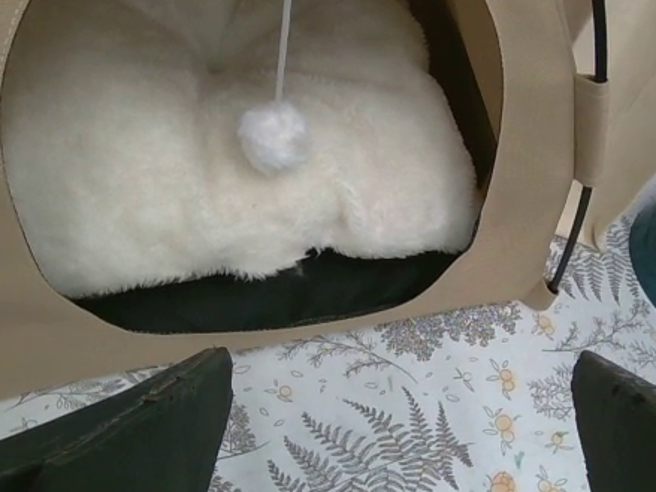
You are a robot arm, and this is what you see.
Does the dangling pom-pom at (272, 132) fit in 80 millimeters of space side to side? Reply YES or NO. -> YES
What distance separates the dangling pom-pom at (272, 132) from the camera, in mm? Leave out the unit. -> 308
